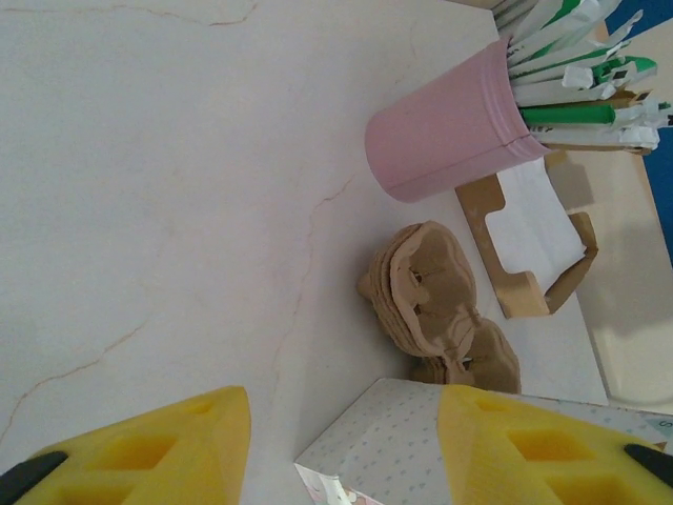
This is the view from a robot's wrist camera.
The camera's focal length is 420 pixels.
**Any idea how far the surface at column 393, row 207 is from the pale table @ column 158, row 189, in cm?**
23.4 cm

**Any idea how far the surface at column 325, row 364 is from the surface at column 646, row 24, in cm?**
63.1 cm

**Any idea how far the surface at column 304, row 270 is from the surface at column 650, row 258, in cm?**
57.0 cm

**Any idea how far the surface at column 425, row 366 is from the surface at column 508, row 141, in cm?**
20.6 cm

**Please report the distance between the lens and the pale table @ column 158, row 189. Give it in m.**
0.285 m

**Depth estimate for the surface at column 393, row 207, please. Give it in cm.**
43.2 cm

